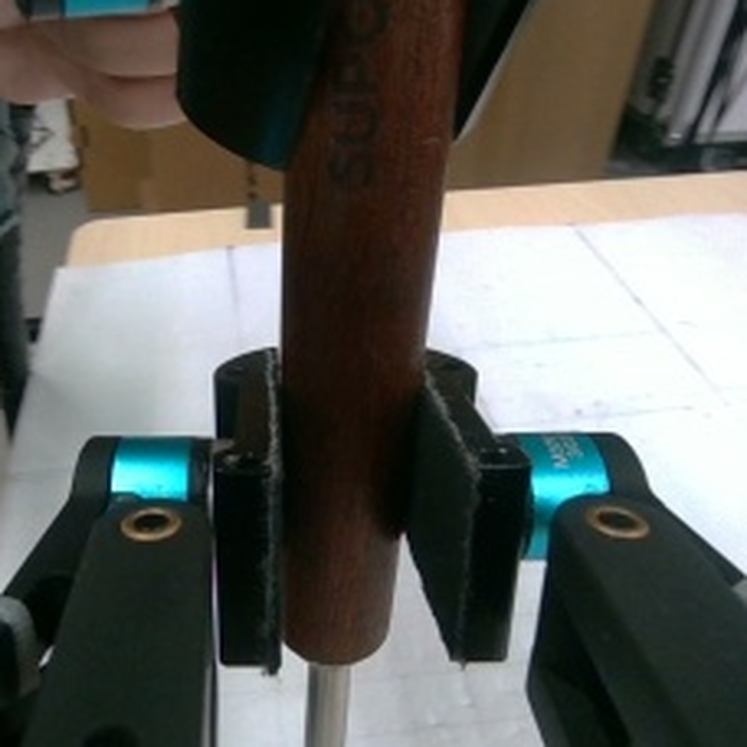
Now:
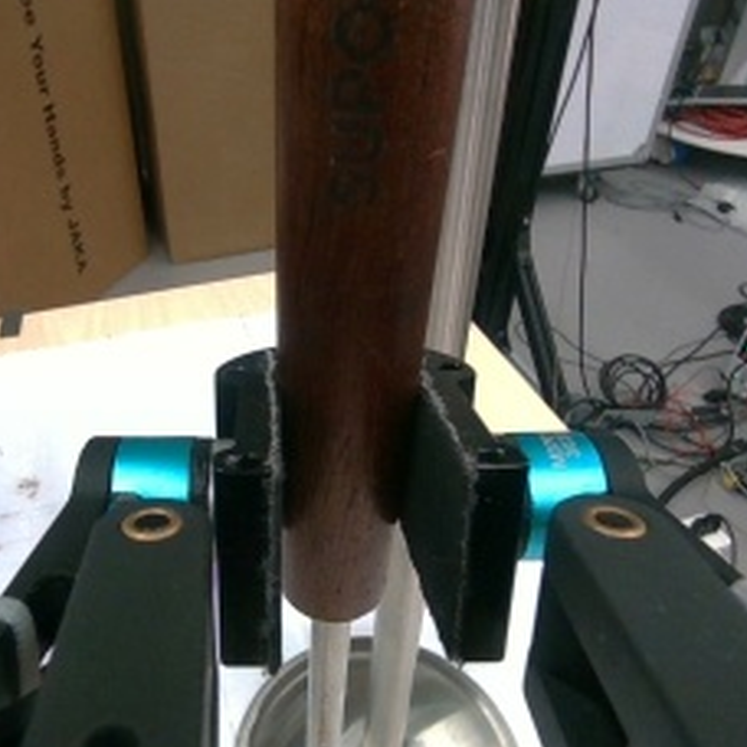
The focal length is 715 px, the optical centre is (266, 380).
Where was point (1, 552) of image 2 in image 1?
hidden
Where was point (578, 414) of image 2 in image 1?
out of view
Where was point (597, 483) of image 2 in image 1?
on the gripper
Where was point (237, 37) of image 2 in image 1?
out of view
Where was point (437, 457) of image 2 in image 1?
on the gripper
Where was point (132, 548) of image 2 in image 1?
on the gripper
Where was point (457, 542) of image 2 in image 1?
on the gripper
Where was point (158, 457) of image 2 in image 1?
on the gripper
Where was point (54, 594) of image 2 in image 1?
on the gripper
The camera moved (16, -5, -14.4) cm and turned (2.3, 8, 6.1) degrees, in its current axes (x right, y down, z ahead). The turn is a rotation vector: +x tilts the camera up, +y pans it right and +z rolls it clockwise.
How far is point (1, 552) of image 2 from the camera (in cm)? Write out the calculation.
Match in image 1: hidden, so can't triangulate
Estimated depth ≈ 48.1 cm
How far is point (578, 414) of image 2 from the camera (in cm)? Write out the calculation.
Match in image 1: out of view, so can't triangulate
Estimated depth ≈ 151.3 cm
